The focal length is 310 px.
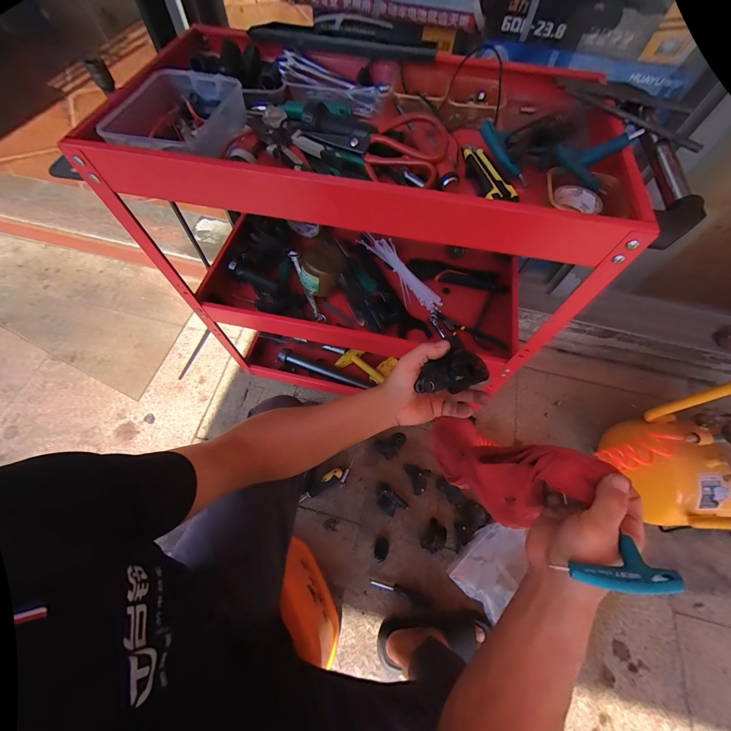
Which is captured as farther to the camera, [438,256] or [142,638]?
[438,256]

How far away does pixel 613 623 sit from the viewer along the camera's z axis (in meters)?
0.726

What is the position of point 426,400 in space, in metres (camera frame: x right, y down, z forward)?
(0.079, 0.045, 0.403)

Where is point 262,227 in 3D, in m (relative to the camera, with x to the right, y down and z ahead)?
(-0.238, -0.319, 0.716)

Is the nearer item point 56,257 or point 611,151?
point 611,151

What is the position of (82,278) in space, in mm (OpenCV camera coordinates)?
(-968, -297, 1057)

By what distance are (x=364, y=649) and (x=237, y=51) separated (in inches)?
46.27

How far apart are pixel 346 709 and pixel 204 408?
0.768 meters

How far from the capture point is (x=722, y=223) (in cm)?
75.2

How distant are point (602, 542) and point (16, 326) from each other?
1518mm

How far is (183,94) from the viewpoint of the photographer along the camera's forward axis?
462 mm

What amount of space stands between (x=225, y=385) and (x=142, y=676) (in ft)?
2.737

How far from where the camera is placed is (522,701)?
0.247 meters

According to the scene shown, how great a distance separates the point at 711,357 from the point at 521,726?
1.153 m

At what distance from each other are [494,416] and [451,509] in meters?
0.299

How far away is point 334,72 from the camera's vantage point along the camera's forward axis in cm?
53.4

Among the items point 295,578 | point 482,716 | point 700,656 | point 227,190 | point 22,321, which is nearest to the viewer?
point 482,716

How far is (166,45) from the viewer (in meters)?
0.429

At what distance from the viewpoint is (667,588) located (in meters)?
0.226

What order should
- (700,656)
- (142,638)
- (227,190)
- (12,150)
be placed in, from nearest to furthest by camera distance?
(142,638)
(227,190)
(700,656)
(12,150)

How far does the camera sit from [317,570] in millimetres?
720

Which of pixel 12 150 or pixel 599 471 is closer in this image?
pixel 599 471

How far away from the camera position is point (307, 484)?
0.830 metres
